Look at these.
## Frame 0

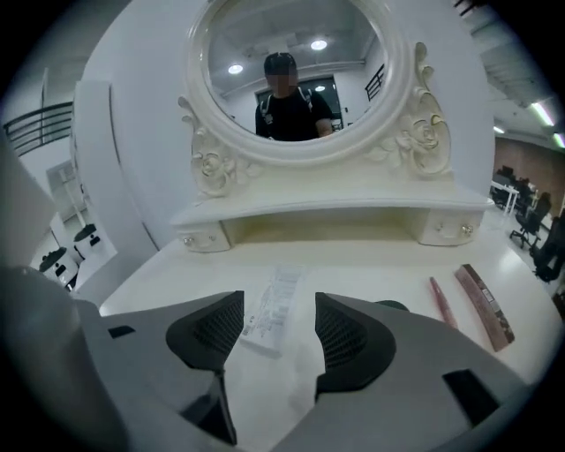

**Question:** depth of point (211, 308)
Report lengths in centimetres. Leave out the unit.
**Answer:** 6.0

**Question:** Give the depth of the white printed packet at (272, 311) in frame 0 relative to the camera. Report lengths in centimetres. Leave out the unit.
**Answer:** 15.0

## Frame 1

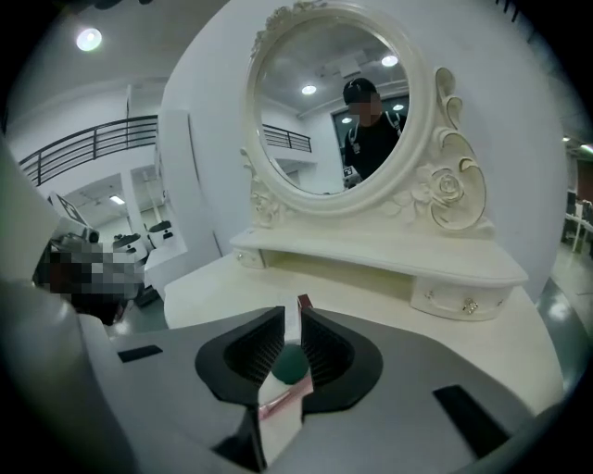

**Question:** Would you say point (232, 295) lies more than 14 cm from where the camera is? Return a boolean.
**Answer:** true

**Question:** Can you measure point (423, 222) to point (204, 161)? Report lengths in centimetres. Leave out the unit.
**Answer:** 113.3

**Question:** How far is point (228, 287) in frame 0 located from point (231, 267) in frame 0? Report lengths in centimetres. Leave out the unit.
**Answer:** 4.9

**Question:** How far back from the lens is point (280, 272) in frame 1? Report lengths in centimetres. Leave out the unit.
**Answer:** 39.8

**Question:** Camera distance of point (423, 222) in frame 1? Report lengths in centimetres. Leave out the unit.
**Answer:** 21.7

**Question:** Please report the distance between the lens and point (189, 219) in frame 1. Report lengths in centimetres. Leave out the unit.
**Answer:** 89.2

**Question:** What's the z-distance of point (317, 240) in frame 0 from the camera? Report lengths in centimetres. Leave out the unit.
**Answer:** 26.1

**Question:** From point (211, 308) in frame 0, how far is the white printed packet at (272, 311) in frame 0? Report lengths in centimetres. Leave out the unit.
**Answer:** 11.2

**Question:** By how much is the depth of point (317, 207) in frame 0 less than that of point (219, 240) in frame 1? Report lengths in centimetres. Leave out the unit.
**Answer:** 83.0

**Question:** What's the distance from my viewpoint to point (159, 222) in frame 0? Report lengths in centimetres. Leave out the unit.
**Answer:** 58.4

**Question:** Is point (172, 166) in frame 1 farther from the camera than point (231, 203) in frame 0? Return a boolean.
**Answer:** true

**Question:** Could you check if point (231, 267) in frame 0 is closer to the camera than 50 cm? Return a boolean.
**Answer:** true

